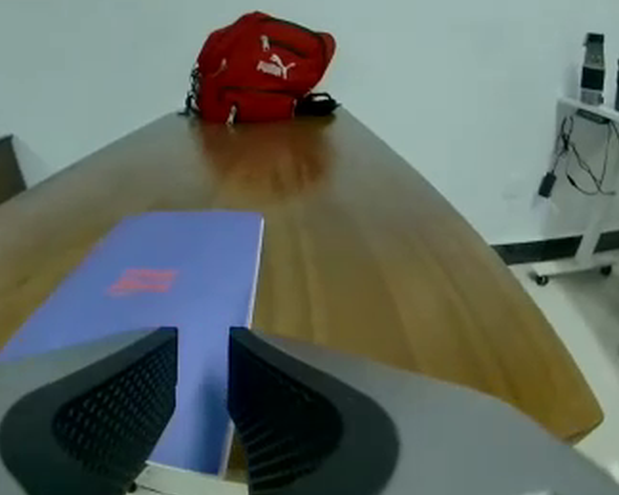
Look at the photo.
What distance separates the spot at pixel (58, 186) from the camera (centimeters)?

33.1 centimeters

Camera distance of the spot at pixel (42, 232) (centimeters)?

22.8 centimeters

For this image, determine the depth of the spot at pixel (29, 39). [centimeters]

58.1 centimeters

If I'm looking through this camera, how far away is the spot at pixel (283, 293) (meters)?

0.197 meters

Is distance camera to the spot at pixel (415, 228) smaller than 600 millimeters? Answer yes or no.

yes

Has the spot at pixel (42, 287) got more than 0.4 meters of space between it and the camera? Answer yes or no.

no

